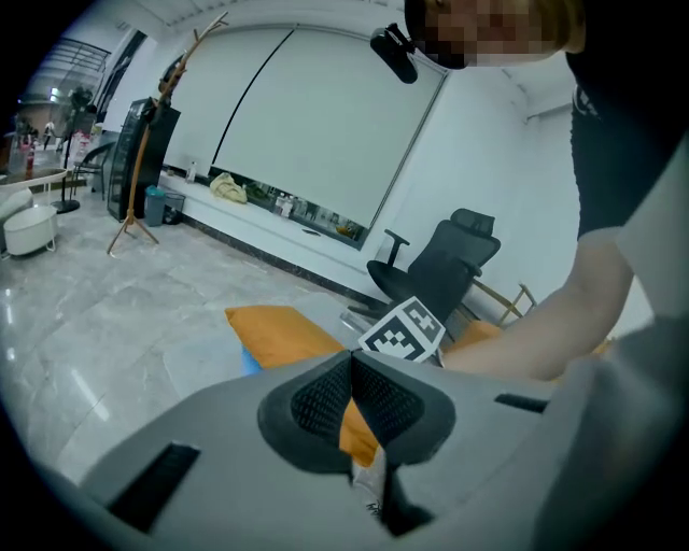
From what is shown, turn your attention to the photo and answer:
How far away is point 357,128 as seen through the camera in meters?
1.095

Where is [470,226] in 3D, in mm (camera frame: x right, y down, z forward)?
(907, -339, 1004)

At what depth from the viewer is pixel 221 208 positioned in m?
1.127

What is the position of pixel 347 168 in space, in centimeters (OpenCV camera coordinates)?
(-0.1, -86.6, 121.5)

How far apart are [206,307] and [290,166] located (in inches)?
48.66

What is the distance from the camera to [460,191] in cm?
108.4

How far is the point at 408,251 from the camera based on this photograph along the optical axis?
1.268 metres

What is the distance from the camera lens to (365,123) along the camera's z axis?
107.6 cm

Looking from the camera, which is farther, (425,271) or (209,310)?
(425,271)

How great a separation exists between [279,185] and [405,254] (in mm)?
1227

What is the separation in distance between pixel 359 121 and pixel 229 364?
1804 mm

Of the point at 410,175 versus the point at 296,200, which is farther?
the point at 296,200

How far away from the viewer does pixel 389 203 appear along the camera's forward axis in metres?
1.163

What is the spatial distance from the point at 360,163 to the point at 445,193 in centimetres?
73.1

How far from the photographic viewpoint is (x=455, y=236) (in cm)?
106.6

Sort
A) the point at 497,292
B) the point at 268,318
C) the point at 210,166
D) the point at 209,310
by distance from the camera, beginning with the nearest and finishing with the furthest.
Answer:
the point at 268,318 → the point at 209,310 → the point at 497,292 → the point at 210,166

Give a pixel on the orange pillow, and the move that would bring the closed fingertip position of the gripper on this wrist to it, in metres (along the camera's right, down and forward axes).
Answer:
(284, 334), offset (-0.110, 0.048, 0.138)

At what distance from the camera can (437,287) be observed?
102.1 cm
